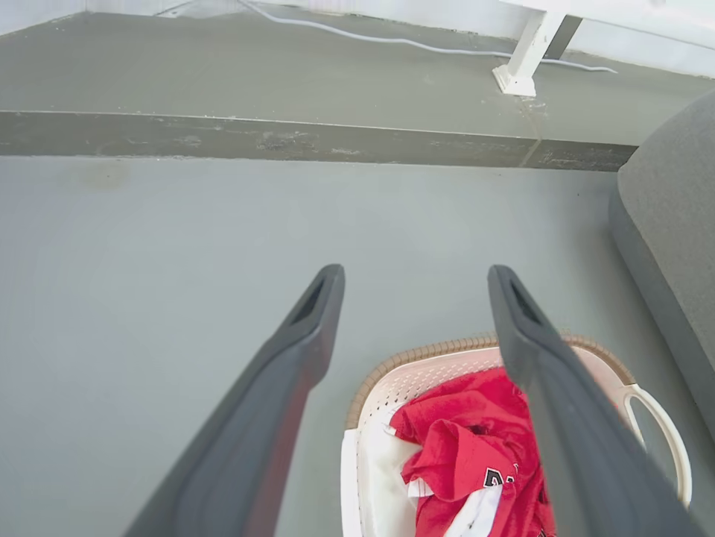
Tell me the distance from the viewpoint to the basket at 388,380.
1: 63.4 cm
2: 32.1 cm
2
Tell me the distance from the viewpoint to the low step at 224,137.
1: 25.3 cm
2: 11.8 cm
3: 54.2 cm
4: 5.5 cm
3
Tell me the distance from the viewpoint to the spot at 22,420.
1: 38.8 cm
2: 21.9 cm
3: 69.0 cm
1
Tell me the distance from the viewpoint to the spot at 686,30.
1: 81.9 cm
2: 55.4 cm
2
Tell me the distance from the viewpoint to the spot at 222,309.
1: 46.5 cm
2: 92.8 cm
1
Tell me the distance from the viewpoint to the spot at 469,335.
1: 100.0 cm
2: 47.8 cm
2
